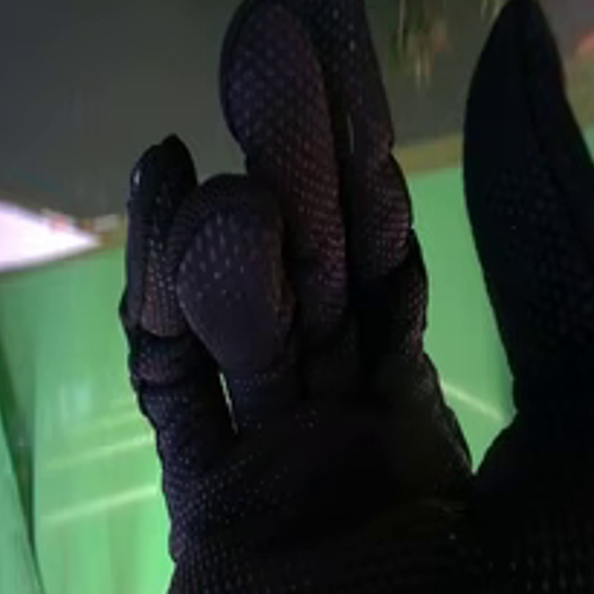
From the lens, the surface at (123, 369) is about 0.85 m away.
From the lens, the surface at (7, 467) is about 0.83 m away.
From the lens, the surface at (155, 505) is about 0.85 m away.
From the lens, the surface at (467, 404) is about 0.89 m away.
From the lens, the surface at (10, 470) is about 0.83 m away.
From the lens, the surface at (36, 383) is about 0.84 m away.
